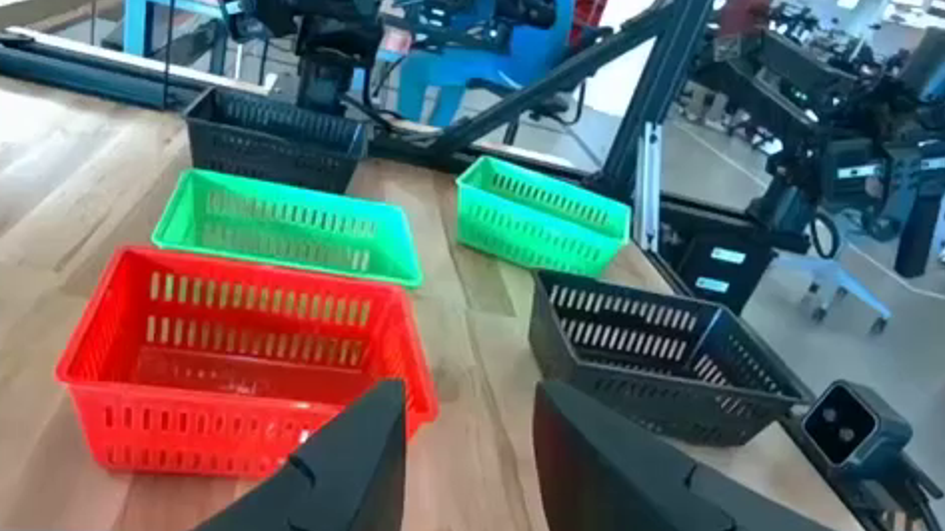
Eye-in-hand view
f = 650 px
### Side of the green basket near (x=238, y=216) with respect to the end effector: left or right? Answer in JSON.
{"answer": "left"}

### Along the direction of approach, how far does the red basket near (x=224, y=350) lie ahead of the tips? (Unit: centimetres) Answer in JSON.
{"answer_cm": 24.0}

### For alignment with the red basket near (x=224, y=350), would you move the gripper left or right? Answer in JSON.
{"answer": "left"}

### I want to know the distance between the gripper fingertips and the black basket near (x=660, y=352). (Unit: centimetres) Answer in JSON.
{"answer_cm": 41.5}

